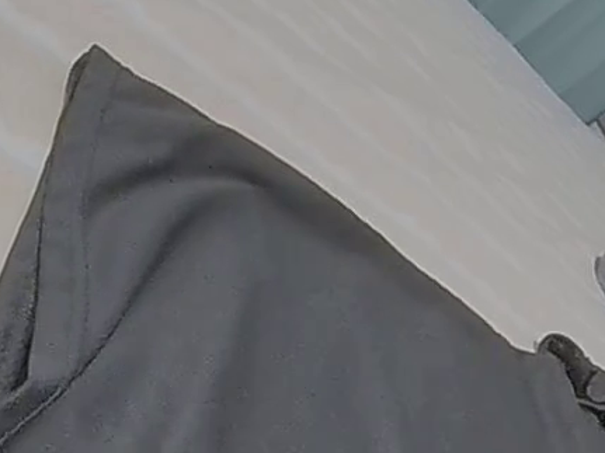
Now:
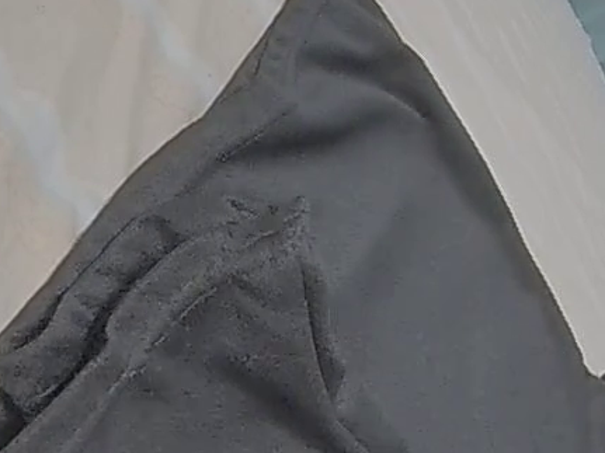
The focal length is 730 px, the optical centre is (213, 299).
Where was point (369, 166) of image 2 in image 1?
[197, 275]
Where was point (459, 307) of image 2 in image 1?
[345, 376]
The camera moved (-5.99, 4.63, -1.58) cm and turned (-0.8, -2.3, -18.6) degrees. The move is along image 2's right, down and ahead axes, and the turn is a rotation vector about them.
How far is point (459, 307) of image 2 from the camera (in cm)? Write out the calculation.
In image 1: (345, 376)
Lens distortion: too large to triangulate
Depth ≈ 34.5 cm
